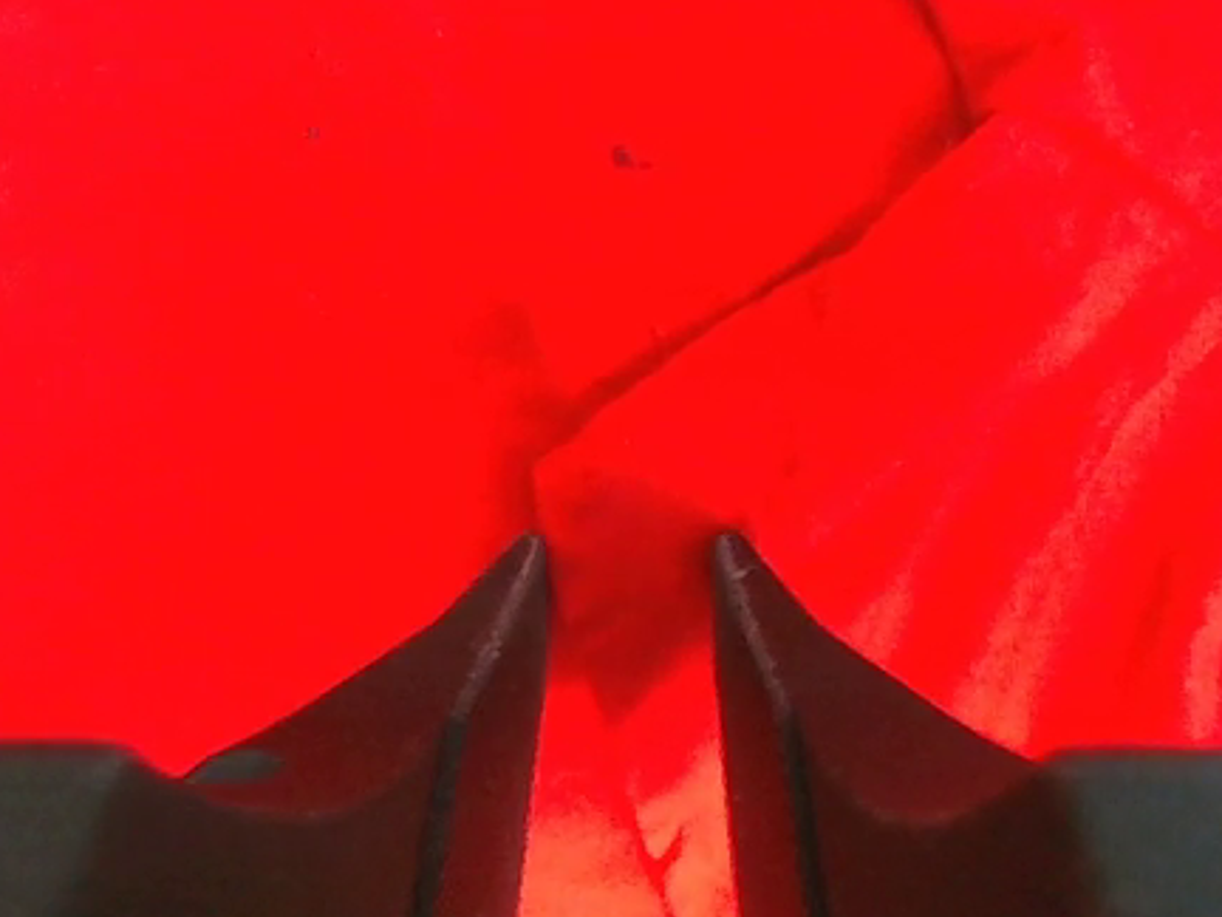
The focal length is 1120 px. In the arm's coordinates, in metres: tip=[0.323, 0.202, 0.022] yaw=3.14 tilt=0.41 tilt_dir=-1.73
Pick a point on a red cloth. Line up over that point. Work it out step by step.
Red cloth: pixel (312, 157)
Where the gripper would land: (627, 554)
Gap right in the picture ≈ -0.035 m
Gap up in the picture ≈ 0.054 m
Picture right, in the arm's axes = (cos(yaw), sin(yaw)) = (cos(3.14), sin(3.14)) = (-1.000, 0.002)
Picture up, in the arm's axes = (-sin(yaw), cos(yaw)) = (-0.002, -1.000)
Move = gap right × picture right + gap up × picture up = -0.035 × (-1.000, 0.002) + 0.054 × (-0.002, -1.000) = (0.035, -0.054) m
Goal = tip + move = (0.323, 0.202) + (0.035, -0.054) = (0.358, 0.148) m
Length of the move = √(0.035² + (-0.054)²) = 0.064 m
Lined up to begin with (within 0.02 m)? 0.064 ≥ 0.02, so no
